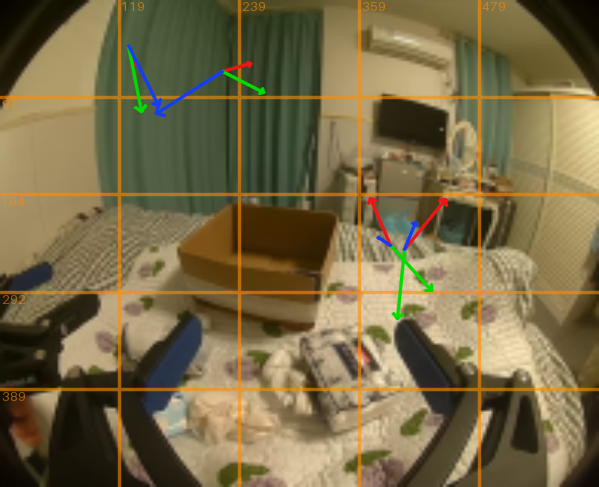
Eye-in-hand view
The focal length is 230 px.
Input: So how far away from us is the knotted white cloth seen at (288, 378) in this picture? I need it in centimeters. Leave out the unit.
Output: 23.9
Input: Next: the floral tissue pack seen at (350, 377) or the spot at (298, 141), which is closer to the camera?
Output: floral tissue pack seen at (350, 377)
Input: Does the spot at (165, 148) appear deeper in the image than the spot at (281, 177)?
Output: no
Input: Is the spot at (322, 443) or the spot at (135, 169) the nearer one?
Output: spot at (322, 443)
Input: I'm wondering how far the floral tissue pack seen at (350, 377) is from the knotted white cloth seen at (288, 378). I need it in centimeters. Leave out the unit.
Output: 7.5
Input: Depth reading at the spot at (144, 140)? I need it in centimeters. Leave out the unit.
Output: 99.1
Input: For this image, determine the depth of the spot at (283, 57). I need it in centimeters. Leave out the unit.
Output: 167.3
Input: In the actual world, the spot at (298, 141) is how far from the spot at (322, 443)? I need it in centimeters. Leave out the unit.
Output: 229.9
